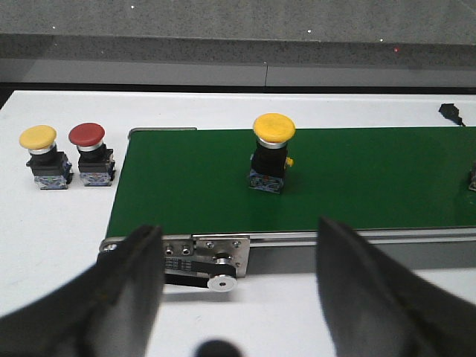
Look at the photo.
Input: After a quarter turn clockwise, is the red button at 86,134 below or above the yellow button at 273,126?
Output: above
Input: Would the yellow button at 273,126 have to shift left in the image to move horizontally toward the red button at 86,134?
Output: yes
